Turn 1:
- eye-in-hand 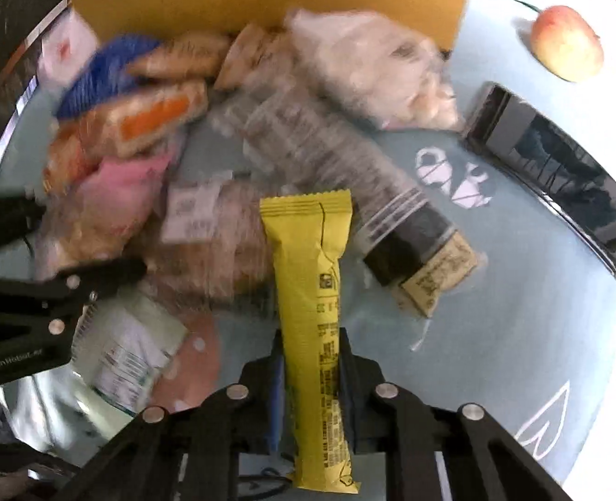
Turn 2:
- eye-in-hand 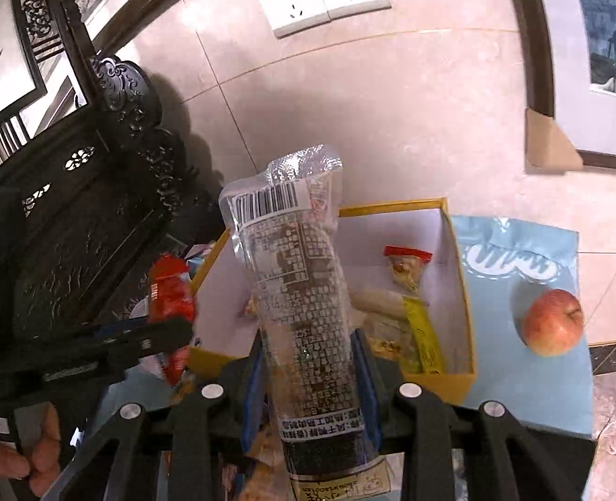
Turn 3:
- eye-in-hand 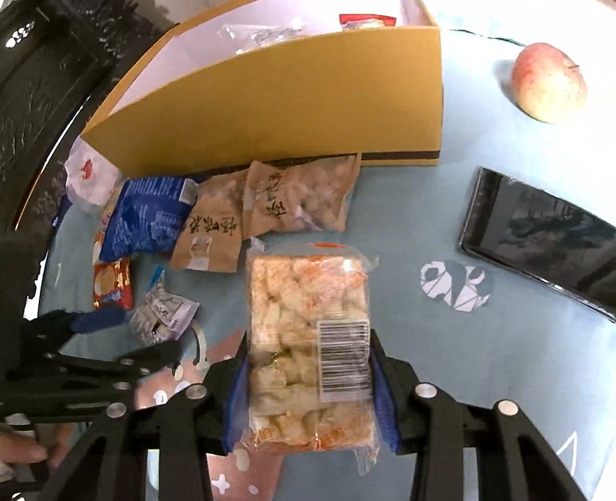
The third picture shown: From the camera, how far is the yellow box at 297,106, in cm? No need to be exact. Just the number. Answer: 17
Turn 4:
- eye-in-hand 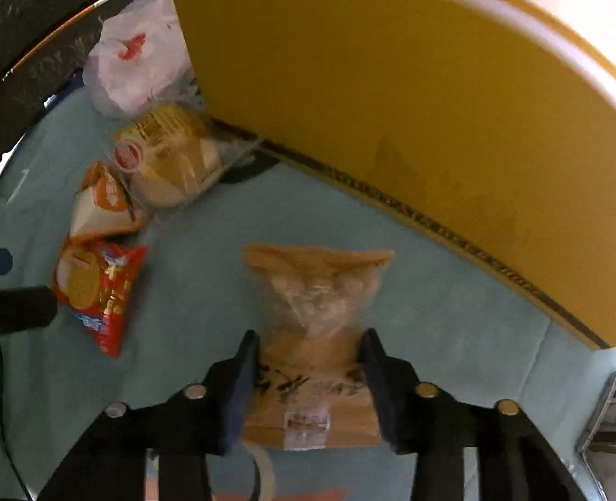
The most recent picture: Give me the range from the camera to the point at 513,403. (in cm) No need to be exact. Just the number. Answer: 6
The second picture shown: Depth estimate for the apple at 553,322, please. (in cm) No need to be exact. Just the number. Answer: 20
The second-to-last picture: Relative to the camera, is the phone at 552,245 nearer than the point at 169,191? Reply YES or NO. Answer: YES.
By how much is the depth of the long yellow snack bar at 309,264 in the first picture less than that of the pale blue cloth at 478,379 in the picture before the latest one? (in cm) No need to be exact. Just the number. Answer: 4
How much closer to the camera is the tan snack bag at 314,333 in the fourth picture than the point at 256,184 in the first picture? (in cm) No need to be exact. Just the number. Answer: 3
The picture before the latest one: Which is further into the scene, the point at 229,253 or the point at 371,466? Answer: point at 229,253
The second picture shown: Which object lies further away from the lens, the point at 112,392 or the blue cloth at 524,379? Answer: point at 112,392
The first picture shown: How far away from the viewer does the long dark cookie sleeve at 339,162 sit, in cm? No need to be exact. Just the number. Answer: 12
